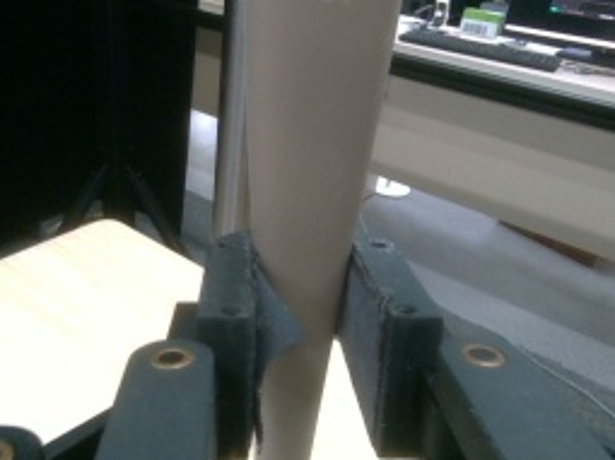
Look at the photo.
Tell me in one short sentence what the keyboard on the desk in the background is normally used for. It is normally used for typing text and commands into a computer.
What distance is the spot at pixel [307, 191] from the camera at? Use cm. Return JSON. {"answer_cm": 8.3}
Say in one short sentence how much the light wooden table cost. I can't tell the table's price from the photo.
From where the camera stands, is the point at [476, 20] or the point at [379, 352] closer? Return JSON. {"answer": "point at [379, 352]"}
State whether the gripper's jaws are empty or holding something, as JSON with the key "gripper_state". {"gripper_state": "holding something"}
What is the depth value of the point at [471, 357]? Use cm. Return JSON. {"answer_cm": 7.4}
